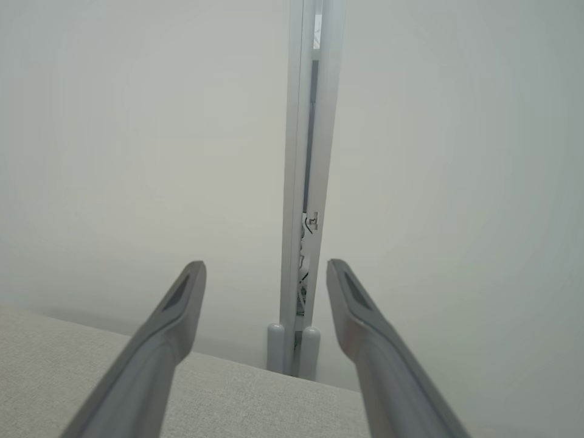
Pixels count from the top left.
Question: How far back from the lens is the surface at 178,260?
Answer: 62.3cm

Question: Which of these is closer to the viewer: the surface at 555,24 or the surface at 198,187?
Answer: The surface at 555,24

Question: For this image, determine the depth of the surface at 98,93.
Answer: 53.1cm

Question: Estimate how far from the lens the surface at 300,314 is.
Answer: 63.2cm

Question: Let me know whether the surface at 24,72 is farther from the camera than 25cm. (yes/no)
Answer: Yes

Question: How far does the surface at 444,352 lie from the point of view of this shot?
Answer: 57.8cm

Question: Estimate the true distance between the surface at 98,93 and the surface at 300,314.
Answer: 59.2cm

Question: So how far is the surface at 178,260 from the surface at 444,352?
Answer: 54.7cm

